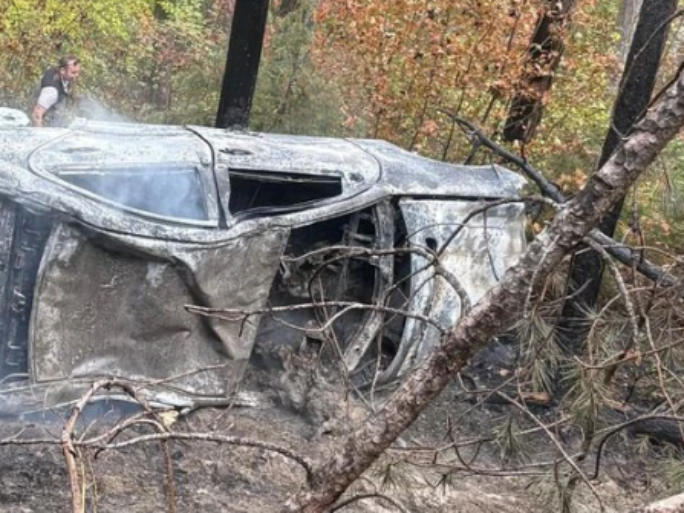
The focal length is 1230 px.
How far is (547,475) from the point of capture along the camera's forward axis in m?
5.43

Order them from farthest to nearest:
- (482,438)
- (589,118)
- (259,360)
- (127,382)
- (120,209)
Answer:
1. (589,118)
2. (259,360)
3. (120,209)
4. (482,438)
5. (127,382)

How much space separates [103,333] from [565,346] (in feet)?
10.3

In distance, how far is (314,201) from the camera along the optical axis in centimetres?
824

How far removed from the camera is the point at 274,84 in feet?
35.1

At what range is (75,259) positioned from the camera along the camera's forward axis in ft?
23.2

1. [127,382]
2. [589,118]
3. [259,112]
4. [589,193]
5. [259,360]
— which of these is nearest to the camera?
[589,193]

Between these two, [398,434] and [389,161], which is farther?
[389,161]

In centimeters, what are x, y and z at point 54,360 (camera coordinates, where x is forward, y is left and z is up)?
(712, 170, -61)

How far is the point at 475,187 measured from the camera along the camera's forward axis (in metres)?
8.80

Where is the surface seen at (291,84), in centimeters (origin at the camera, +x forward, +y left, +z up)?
(1066, 44, 147)

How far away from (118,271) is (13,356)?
794 millimetres

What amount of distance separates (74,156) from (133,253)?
67 cm

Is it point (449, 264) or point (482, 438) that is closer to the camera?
point (482, 438)

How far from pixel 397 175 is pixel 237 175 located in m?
1.20

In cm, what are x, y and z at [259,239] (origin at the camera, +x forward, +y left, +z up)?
(772, 52, 10)

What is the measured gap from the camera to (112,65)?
16245 mm

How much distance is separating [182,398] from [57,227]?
1.44 meters

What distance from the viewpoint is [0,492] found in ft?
20.5

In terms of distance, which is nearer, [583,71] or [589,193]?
[589,193]

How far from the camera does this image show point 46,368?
7.10 meters

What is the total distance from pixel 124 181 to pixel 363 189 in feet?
5.54

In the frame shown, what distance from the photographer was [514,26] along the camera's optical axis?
11551 millimetres
